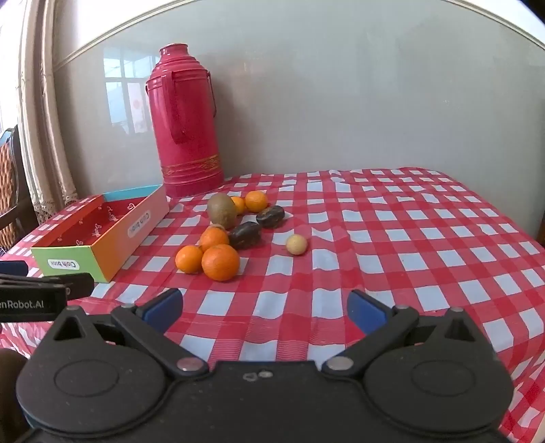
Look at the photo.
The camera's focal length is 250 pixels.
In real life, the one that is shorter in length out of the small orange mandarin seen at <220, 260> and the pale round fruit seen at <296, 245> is the pale round fruit.
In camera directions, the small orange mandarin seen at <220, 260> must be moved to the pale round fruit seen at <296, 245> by 8.3 cm right, 1.5 cm up and 3.1 cm forward.
